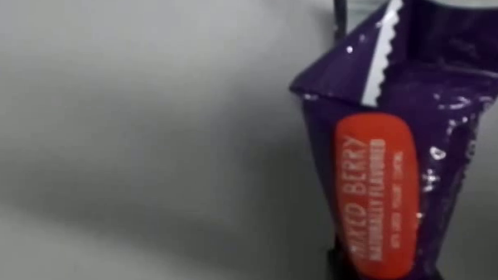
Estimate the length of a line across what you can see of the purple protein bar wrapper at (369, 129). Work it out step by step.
Actual span ≈ 3.8 cm
Endpoints: (301, 103), (466, 167)
Span in pixels = √((466 - 301)² + (167 - 103)²) = 177 px
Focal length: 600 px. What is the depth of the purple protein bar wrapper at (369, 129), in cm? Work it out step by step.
Depth = focal length · actual span / span in pixels = 600 · 3.8 / 177 = 12.9 cm
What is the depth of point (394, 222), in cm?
13.1
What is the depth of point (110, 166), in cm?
16.9
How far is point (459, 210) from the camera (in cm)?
16.9
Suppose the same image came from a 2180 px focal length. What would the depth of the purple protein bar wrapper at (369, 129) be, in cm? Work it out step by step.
Depth = focal length · actual span / span in pixels = 2180 · 3.8 / 177 = 46.8 cm
